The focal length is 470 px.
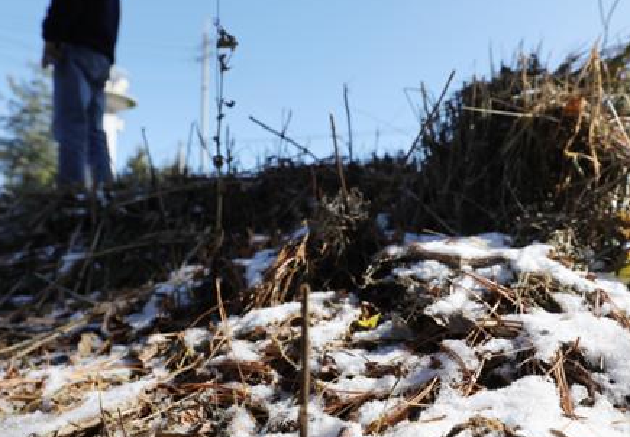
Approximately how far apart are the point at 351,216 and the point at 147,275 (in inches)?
39.5

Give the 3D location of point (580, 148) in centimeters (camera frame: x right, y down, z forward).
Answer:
(96, -25, 160)

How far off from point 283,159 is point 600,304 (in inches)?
64.9

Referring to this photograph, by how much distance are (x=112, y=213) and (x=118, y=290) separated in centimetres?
58

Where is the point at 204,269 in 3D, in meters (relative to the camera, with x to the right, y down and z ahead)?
(-0.40, 0.19, 1.81)

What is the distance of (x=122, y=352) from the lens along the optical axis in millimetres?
1537

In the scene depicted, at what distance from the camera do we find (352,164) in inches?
92.9

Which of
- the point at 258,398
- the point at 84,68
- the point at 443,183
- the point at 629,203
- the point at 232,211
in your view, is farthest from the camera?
the point at 84,68

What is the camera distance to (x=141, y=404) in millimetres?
1202

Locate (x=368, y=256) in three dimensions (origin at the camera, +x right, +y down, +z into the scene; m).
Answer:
(0.19, 0.13, 1.63)

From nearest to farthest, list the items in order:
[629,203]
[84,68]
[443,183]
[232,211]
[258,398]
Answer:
[258,398]
[629,203]
[443,183]
[232,211]
[84,68]

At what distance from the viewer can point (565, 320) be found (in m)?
1.10

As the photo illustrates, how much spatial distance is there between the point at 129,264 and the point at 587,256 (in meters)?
1.87

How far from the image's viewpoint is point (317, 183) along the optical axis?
7.52 ft

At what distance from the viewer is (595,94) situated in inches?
63.8

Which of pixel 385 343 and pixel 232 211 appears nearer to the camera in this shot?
pixel 385 343

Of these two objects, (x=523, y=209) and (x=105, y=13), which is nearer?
(x=523, y=209)

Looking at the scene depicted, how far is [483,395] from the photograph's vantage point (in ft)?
3.07

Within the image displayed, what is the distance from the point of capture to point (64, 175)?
3.39m

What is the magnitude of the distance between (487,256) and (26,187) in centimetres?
351

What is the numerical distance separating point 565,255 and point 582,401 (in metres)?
0.60

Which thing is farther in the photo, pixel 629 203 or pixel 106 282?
pixel 106 282

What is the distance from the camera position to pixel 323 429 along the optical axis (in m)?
0.94
